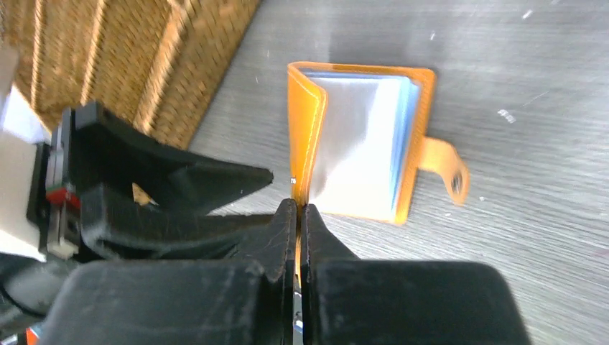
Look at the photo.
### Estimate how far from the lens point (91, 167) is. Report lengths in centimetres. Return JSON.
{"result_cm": 15.1}

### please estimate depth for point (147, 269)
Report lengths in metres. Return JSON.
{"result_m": 0.033}

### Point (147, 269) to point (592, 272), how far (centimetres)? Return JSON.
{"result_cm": 23.3}

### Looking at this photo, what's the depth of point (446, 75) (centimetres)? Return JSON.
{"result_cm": 18.3}

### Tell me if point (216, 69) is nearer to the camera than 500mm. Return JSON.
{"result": true}

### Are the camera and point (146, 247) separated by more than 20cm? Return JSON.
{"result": false}

